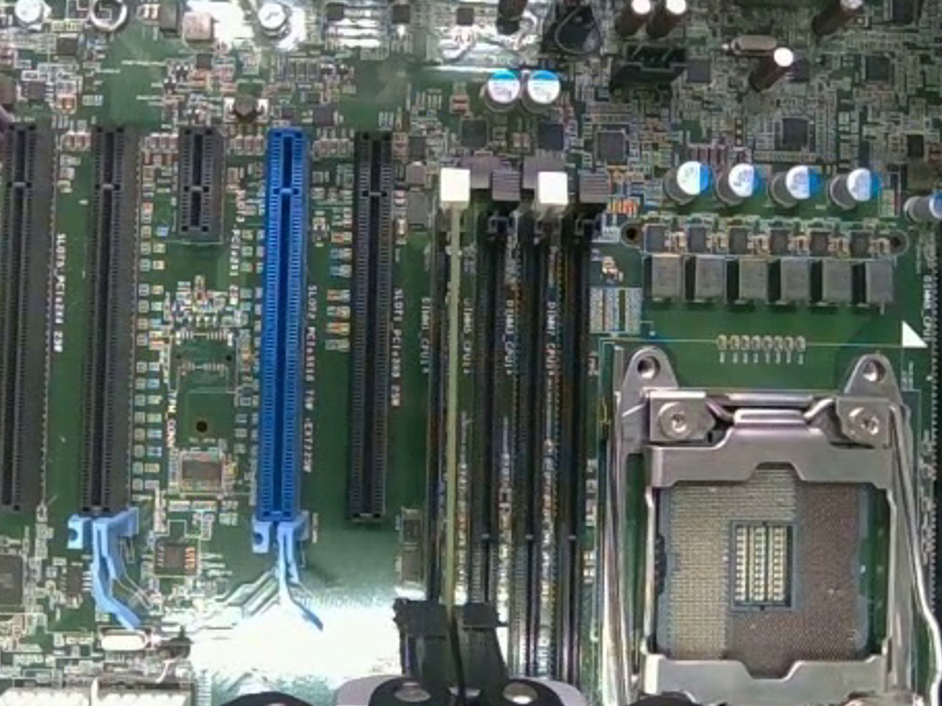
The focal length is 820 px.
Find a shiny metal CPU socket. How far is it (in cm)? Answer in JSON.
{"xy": [773, 543], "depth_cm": 19.6}
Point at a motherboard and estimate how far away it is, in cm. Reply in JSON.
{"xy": [220, 357], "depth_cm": 19.7}
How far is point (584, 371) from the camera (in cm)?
19.7
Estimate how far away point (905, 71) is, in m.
0.20
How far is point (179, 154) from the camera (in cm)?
19.7
